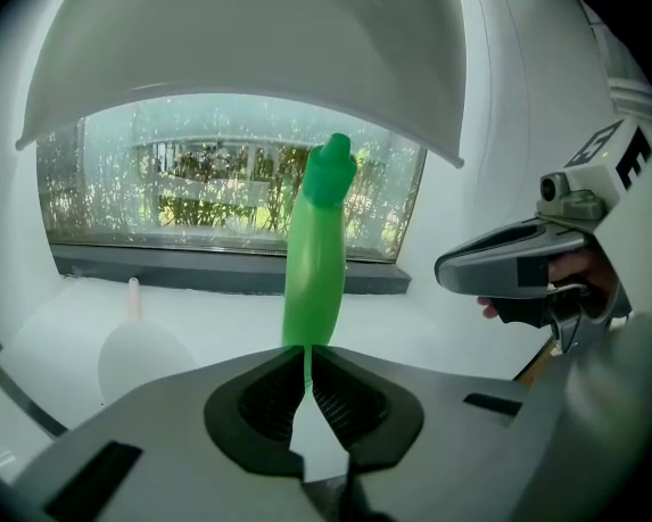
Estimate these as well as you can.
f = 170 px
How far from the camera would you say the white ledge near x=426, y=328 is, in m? 0.318 metres
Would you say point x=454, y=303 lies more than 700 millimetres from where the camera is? no
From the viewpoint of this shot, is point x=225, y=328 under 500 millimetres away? yes
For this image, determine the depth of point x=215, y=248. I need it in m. 0.327 metres
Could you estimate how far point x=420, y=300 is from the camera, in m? 0.375 metres
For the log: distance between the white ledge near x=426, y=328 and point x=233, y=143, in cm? 58.1 centimetres
